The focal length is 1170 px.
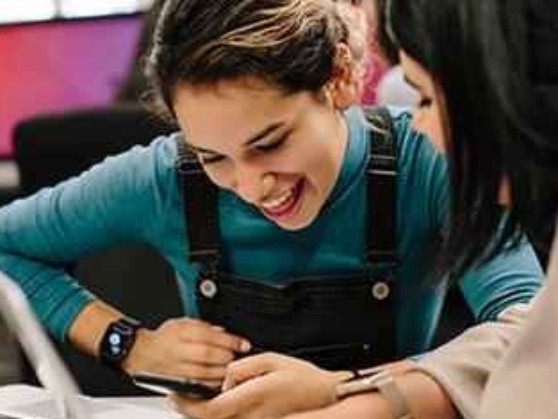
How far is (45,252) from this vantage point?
149 cm

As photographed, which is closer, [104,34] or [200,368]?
[200,368]

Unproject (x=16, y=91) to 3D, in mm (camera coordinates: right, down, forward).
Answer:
(-759, -341, 3386)

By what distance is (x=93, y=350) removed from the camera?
141 cm

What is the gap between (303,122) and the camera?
129 centimetres

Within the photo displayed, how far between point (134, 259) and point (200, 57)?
53cm

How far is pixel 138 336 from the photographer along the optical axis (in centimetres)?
137

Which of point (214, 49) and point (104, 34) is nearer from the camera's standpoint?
point (214, 49)

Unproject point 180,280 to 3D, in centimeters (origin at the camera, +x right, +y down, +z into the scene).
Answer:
(-13, 9, 152)

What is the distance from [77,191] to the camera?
1.46 metres

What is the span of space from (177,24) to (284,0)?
0.41 feet

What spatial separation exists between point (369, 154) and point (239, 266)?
21 cm

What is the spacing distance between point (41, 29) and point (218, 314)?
2.11 meters

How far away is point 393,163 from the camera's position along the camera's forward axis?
4.51ft

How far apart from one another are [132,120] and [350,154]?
1.56 ft

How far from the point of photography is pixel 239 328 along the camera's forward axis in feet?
4.58

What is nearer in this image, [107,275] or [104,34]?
[107,275]

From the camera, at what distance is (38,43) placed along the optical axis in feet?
11.0

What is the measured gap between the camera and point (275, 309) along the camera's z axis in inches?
53.6

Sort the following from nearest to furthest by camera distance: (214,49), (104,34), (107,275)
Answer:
(214,49)
(107,275)
(104,34)

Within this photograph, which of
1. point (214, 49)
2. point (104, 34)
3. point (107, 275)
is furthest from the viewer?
point (104, 34)

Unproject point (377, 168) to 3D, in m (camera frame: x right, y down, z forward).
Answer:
(0.12, -0.05, 1.37)

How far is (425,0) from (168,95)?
59cm
